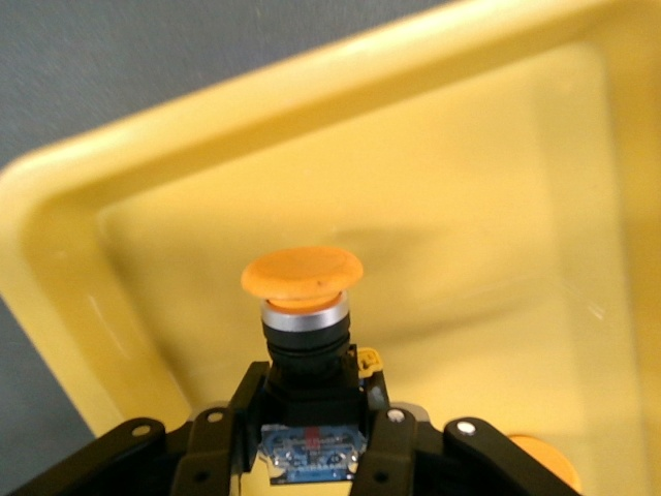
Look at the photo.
[request] Point to the yellow tray, then give the depth in millimeters.
[reply] (93, 289), 160 mm
[request] Locate an orange-capped button with one point.
[reply] (304, 274)
[request] Do you see a yellow button anywhere? Reply YES or NO.
[reply] YES
